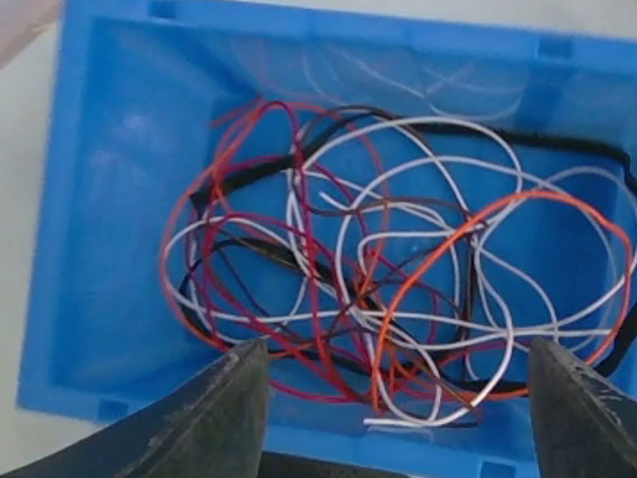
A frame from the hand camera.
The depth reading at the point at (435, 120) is 32 centimeters.
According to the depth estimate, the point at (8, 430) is 38 centimeters from the camera.
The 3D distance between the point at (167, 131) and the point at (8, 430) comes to 19 centimeters.
